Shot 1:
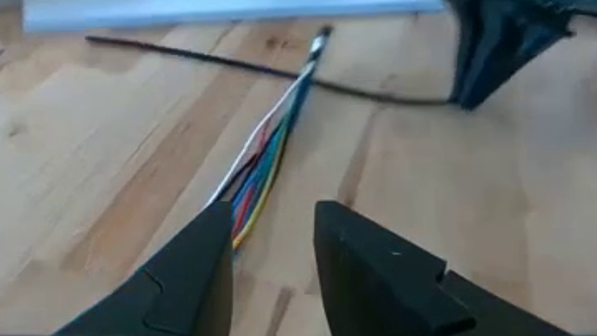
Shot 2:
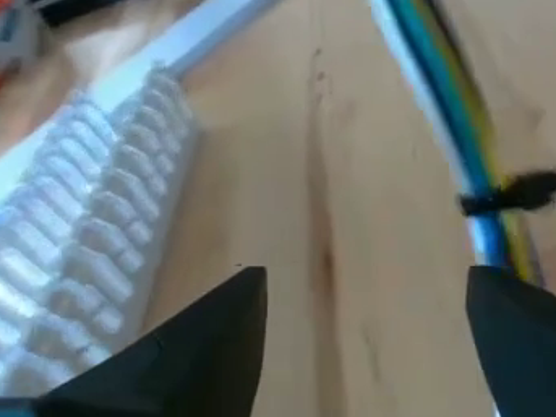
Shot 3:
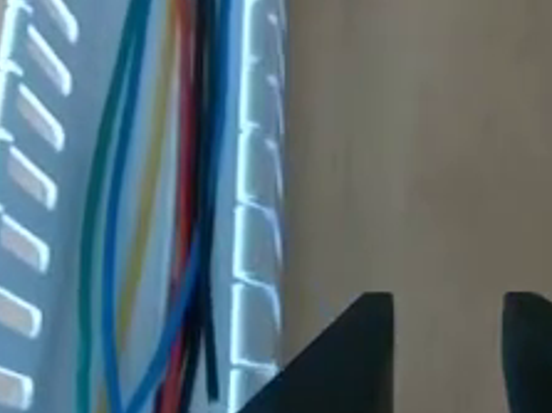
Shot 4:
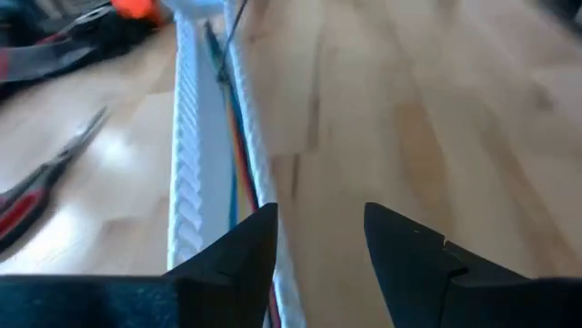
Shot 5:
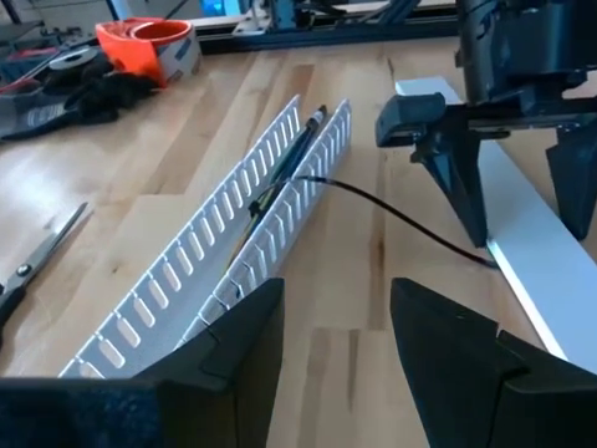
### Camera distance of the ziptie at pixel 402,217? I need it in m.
0.30 meters

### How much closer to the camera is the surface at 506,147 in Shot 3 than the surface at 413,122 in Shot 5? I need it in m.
0.05 meters

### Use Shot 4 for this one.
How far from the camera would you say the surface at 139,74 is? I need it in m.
0.41 meters

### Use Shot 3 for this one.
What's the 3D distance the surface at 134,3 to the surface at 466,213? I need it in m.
0.10 meters

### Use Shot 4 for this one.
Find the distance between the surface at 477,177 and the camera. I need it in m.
0.19 meters

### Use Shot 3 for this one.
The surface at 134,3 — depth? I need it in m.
0.22 meters

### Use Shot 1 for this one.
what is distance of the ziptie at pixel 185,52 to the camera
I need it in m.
0.40 meters

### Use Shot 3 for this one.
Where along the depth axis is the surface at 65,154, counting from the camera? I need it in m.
0.20 meters

